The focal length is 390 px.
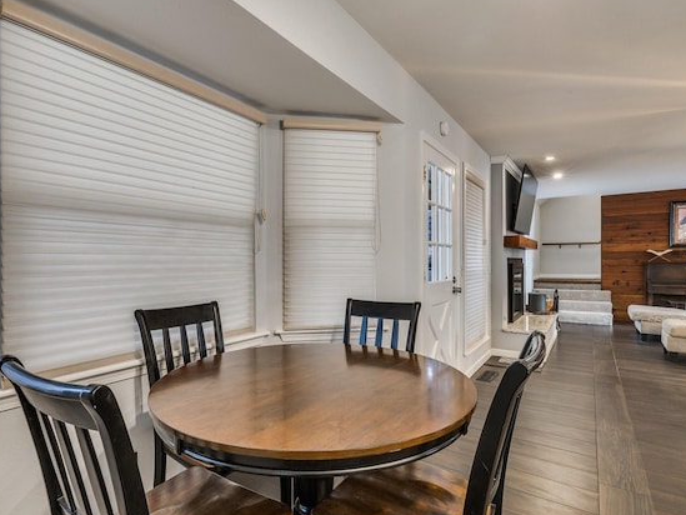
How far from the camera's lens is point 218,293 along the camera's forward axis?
2.13m

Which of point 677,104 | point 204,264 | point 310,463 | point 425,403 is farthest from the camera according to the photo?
point 677,104

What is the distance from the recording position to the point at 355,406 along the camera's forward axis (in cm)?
115

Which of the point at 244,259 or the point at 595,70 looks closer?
the point at 244,259

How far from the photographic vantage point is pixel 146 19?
151 centimetres

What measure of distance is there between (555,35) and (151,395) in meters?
2.81

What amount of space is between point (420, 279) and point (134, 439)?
2.00 metres

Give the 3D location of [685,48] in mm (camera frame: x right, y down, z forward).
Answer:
(2121, -1297, 2560)

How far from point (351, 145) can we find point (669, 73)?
7.56 ft

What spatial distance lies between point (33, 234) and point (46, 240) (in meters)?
0.05

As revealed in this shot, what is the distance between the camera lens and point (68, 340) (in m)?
1.46

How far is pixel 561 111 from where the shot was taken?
11.7 ft

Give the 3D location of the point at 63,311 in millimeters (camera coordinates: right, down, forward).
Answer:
(-1103, 215, 1450)

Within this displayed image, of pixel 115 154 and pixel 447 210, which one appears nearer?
pixel 115 154

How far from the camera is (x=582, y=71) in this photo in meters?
2.84

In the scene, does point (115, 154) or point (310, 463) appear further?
point (115, 154)

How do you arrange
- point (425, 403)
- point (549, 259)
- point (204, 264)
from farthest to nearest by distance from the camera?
point (549, 259) → point (204, 264) → point (425, 403)

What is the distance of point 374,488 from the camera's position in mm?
1185

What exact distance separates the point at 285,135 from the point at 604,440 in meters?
2.90

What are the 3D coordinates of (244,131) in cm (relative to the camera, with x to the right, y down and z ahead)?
(-60, -76, 233)

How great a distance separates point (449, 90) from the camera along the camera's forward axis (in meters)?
3.09

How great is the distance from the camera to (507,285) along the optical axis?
205 inches

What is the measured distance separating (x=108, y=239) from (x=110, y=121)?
51cm
